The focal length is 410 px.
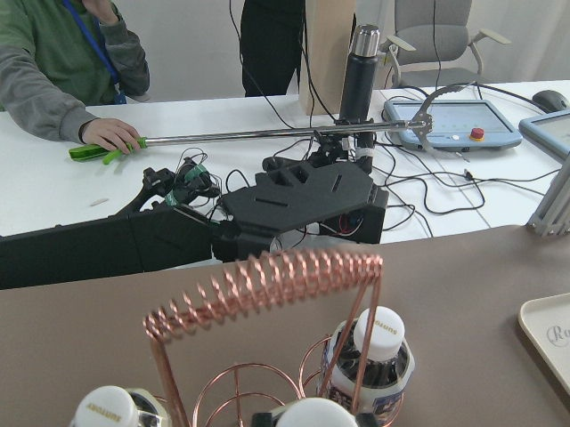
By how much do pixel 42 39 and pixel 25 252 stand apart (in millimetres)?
795

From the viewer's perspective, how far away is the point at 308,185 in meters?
0.725

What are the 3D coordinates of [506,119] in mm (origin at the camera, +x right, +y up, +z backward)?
(609, 266, -1141)

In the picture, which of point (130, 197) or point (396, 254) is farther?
point (130, 197)

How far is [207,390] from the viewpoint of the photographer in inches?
18.48

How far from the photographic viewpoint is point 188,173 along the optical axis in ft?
2.552

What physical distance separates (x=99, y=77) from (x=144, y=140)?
38.1cm

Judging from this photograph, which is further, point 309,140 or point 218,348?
point 309,140

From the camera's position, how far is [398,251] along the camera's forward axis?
2.110 ft

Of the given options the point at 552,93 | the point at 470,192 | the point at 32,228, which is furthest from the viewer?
the point at 552,93

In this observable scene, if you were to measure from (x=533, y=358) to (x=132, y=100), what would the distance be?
130.0cm

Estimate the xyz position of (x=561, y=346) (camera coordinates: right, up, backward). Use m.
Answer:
(0.354, -0.168, -0.528)

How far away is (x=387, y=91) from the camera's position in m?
1.318

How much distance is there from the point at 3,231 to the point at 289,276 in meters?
0.758

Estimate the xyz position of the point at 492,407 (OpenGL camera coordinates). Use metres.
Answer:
(0.234, -0.218, -0.467)

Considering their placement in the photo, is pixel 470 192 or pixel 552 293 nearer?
pixel 552 293

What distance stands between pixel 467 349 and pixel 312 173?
383 millimetres

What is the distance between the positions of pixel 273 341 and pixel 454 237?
346 millimetres

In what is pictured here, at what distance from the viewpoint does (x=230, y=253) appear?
0.638 metres

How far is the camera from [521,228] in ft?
2.248

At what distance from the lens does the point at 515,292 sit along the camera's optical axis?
0.592 m

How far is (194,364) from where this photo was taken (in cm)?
49.2

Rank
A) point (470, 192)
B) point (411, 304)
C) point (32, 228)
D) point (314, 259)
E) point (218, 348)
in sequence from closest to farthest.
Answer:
point (314, 259) → point (218, 348) → point (411, 304) → point (32, 228) → point (470, 192)
